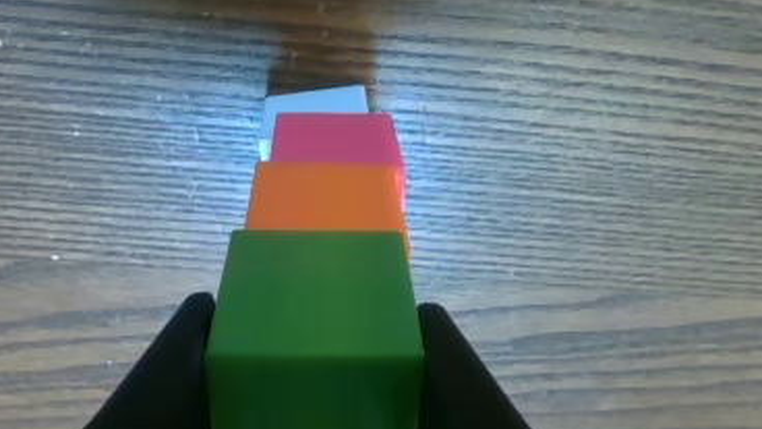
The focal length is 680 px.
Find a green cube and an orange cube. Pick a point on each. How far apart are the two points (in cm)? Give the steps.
Green cube: pixel (317, 355), depth ≈ 7.9 cm
Orange cube: pixel (307, 195), depth ≈ 11.4 cm
Offset across the image ≈ 1.5 cm
Depth offset = 11.4 - 7.9 = 3.5 cm
Total distance = √(offset across the image² + depth offset²) = √(1.5² + 3.5²) = 3.8 cm
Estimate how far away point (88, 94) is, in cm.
17.5
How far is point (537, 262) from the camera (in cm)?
19.6
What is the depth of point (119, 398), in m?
0.073
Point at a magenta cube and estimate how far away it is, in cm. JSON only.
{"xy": [317, 137], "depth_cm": 13.8}
